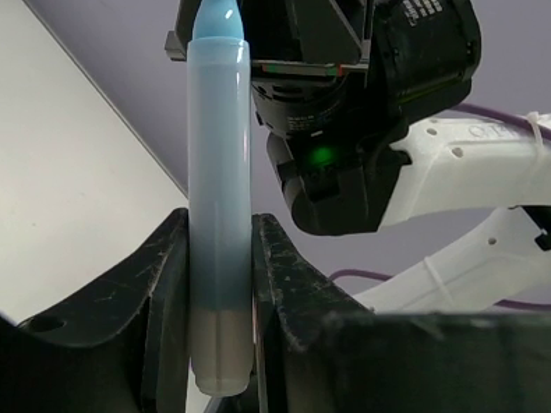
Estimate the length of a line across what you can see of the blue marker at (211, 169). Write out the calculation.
Real size ≈ 1.4 cm
Edge pixels: (189, 169), (250, 169)
Apparent size = 250 − 189 = 61 px
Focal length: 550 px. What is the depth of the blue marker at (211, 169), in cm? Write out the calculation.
Depth = focal length × real size / apparent size = 550 × 1.4 / 61 = 12.6 cm
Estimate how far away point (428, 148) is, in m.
0.34
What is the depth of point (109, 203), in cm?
62.9
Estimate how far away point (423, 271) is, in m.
0.48
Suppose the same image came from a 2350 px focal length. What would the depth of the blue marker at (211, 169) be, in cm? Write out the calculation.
Depth = focal length × real size / apparent size = 2350 × 1.4 / 61 = 53.9 cm
